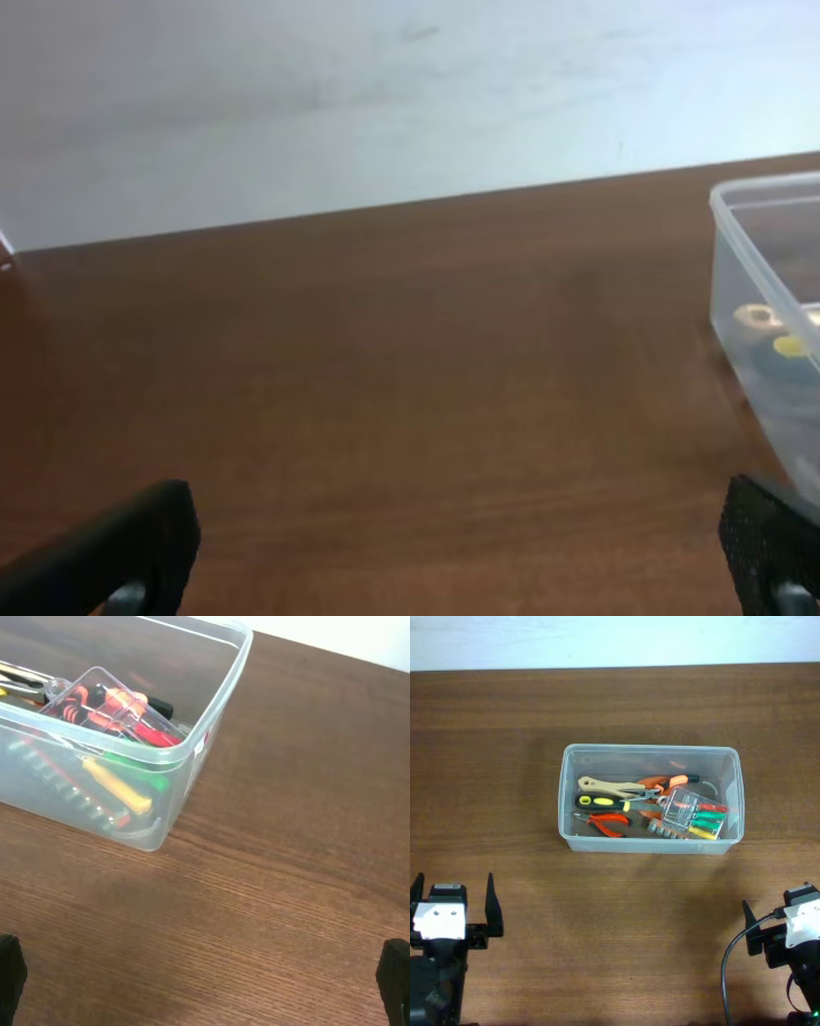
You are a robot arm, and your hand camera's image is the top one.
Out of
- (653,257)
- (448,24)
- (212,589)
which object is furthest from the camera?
(448,24)

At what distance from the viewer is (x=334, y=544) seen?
295mm

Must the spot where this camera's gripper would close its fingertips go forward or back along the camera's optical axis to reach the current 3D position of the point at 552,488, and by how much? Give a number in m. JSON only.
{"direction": "forward", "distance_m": 0.200}

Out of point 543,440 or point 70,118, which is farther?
point 70,118

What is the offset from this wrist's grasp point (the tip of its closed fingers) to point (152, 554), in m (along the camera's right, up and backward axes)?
(-0.047, -0.003, 0.008)

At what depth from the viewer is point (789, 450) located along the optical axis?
0.866 ft

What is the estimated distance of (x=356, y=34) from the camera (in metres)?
0.537

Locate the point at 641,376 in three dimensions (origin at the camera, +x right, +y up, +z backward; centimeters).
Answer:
(15.1, -4.4, -34.8)

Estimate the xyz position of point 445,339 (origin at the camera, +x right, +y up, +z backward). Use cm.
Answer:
(2.7, -2.4, -41.7)

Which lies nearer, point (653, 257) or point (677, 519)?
point (677, 519)

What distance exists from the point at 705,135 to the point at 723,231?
0.317m

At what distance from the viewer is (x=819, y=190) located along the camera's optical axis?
321mm

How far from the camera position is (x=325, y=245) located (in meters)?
0.582

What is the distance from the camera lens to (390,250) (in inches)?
21.55

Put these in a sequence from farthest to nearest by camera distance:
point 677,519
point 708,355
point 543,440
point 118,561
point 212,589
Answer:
point 708,355, point 543,440, point 212,589, point 677,519, point 118,561

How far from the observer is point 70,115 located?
0.606 meters

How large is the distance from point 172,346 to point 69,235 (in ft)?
1.034

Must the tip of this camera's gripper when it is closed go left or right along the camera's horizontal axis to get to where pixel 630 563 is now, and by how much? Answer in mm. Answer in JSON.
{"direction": "right", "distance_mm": 96}

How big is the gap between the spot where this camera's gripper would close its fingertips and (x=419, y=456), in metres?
0.244

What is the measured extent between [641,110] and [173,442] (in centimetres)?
52.1

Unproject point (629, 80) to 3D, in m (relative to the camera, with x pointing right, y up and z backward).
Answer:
(0.221, 0.228, -0.538)

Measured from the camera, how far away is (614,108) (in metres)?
0.554

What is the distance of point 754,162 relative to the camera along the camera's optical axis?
567mm

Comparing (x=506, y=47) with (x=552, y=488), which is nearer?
(x=552, y=488)

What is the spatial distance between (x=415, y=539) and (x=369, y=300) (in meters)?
0.235

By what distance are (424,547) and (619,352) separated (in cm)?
18.7

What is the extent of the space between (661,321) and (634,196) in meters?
0.211
